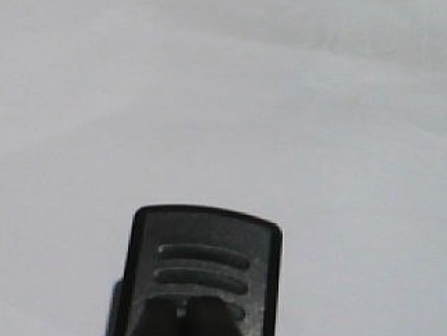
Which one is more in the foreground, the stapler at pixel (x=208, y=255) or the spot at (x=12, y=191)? stapler at pixel (x=208, y=255)
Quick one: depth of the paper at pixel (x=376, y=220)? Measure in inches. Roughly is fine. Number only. 9
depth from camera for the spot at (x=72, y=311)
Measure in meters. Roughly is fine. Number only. 0.20
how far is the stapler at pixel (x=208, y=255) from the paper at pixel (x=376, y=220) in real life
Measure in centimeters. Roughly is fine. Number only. 10
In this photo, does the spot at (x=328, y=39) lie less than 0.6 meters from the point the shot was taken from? Yes.
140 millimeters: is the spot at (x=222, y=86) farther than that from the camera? Yes.
